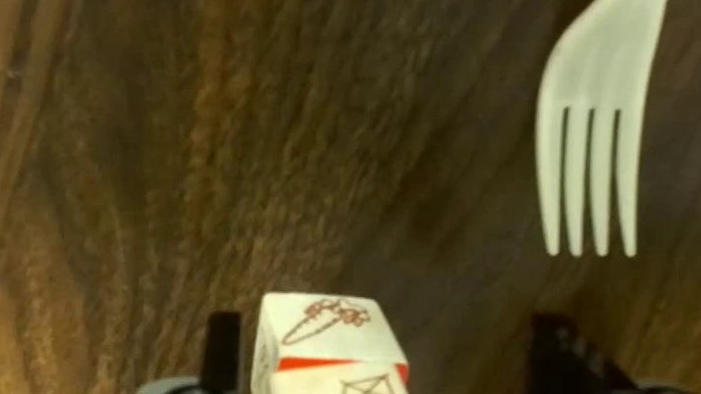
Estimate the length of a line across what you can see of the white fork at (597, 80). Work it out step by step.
Physical size ~ 2.5 cm
Opposite edges: (543, 72), (648, 88)
Apparent size = sqrt((648 - 543)**2 + (88 - 72)**2) = 106 px
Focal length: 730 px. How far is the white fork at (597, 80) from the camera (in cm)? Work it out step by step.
Distance from the camera = focal length * physical size / apparent size = 730 * 2.5 / 106 = 17.2 cm
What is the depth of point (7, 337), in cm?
18.4
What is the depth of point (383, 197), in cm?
17.6
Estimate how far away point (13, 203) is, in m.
0.17
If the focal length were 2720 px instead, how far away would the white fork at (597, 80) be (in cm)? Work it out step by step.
Distance from the camera = focal length * physical size / apparent size = 2720 * 2.5 / 106 = 64.2 cm
